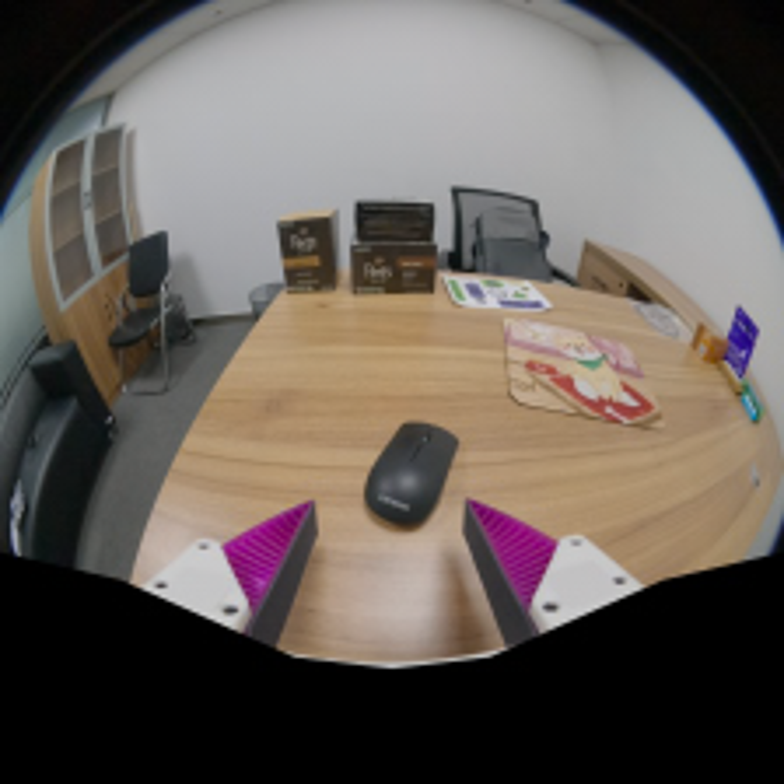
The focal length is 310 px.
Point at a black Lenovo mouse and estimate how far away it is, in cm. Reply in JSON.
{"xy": [404, 484], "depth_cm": 22.7}
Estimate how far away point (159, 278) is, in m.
1.28
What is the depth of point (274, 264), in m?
1.65
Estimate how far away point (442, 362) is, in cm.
38.6
